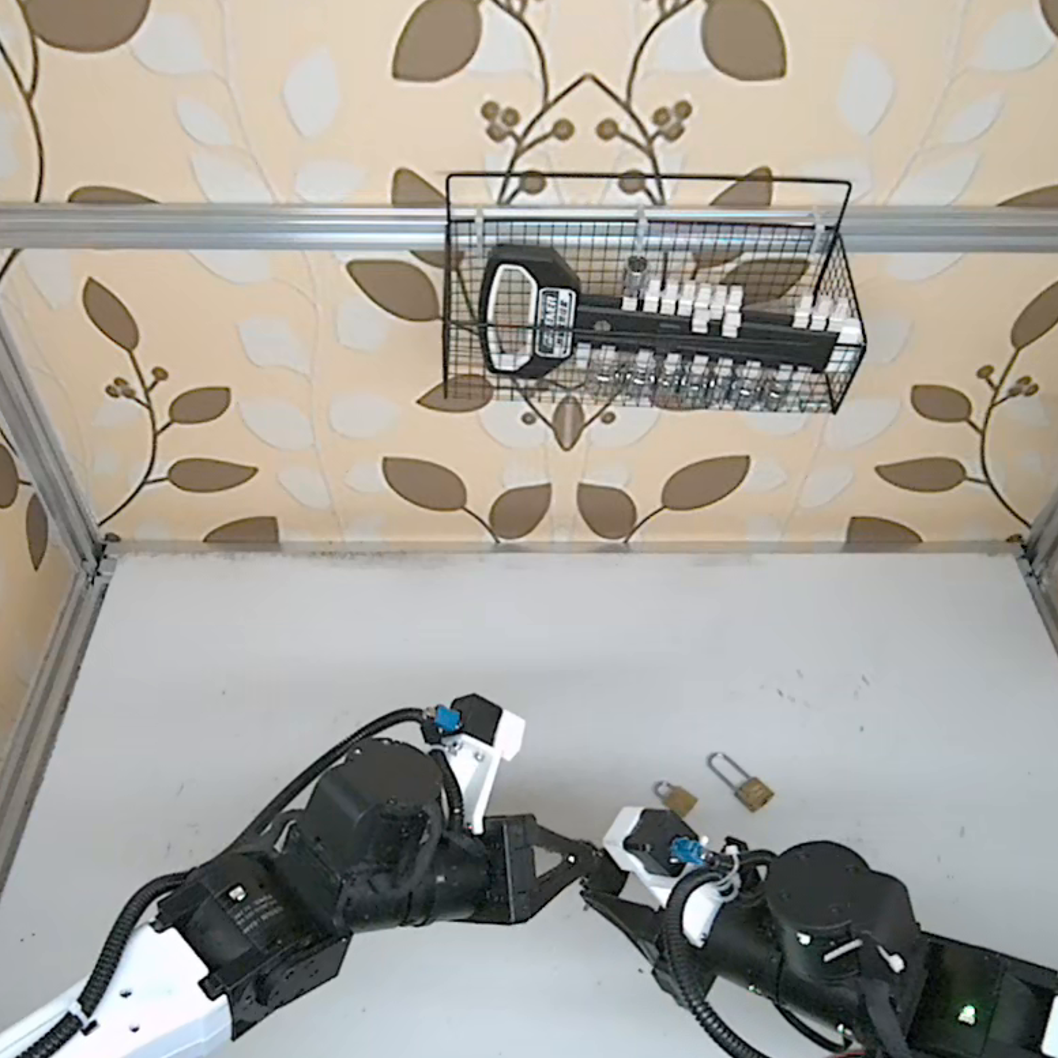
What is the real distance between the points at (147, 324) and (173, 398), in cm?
9.4
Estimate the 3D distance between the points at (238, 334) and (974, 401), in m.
0.800
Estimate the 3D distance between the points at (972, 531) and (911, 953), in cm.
84.0
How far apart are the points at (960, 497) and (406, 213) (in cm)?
72.8
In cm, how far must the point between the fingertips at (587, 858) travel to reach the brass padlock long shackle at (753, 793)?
35.9
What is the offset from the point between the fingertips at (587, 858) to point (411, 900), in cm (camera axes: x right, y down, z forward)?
-11.4, 0.3, -10.5
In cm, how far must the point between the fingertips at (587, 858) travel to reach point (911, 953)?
22.3
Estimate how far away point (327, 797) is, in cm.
54.0
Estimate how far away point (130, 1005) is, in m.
0.486
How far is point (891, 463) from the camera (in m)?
1.166
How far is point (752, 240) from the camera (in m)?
0.927
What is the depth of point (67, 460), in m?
1.176
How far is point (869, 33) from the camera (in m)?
0.826
